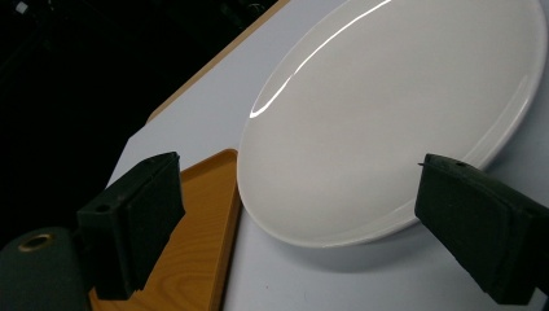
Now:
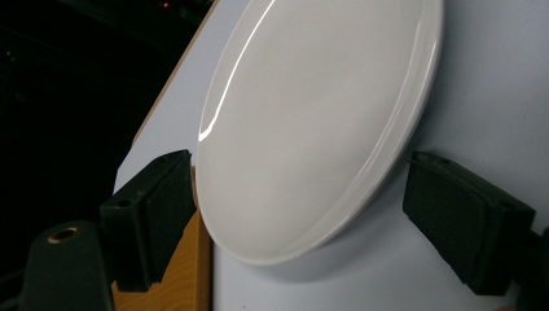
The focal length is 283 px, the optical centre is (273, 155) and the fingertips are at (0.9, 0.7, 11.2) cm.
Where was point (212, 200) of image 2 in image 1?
[252, 173]
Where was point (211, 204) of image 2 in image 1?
[251, 176]
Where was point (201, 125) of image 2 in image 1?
[255, 104]
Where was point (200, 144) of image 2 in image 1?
[249, 121]
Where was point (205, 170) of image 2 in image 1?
[250, 146]
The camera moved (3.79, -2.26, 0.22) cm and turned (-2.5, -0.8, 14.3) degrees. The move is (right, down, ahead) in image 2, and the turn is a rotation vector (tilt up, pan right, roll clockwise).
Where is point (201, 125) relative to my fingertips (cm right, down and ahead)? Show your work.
In image 1: (255, 104)
Lens distortion: small
Corrected for the turn = (255, 104) rotated by (2.5, 0.8, -14.3) degrees = (245, 97)
Parallax in x = 245 - 201 = 44 px
Pixels from centre = 245 - 273 = -28 px
Depth = (focal length * move right - pixels from centre * move ahead) / parallax = (283 * 3.79 - (-28) * 0.22) / 44 = (1072.57 - (-6.16)) / 44 = 1078.73 / 44 = 24.5 cm
Right of the camera = (x - centre x) * depth / focal length = (201 - 273) * 24.5 / 283 = -6.2 cm
Down from the camera = (y - centre y) * depth / focal length = (125 - 155) * 24.5 / 283 = -2.6 cm
From the fingertips = (right, down, depth) - fingertips = (-6.2, -2.6, 24.5) - (0.9, 0.7, 11.2) = (-7.1, -3.3, 13.3) cm
Would the fingertips close on that exact spot? no
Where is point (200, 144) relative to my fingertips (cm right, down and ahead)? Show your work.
In image 1: (249, 121)
Lens distortion: small
Corrected for the turn = (249, 121) rotated by (2.5, 0.8, -14.3) degrees = (244, 115)
Parallax in x = 244 - 200 = 44 px
Pixels from centre = 244 - 273 = -29 px
Depth = (focal length * move right - pixels from centre * move ahead) / parallax = (283 * 3.79 - (-29) * 0.22) / 44 = (1072.57 - (-6.38)) / 44 = 1078.95 / 44 = 24.5 cm
Right of the camera = (x - centre x) * depth / focal length = (200 - 273) * 24.5 / 283 = -6.3 cm
Down from the camera = (y - centre y) * depth / focal length = (144 - 155) * 24.5 / 283 = -1.0 cm
From the fingertips = (right, down, depth) - fingertips = (-6.3, -1.0, 24.5) - (0.9, 0.7, 11.2) = (-7.2, -1.7, 13.3) cm
Would the fingertips close on that exact spot? no
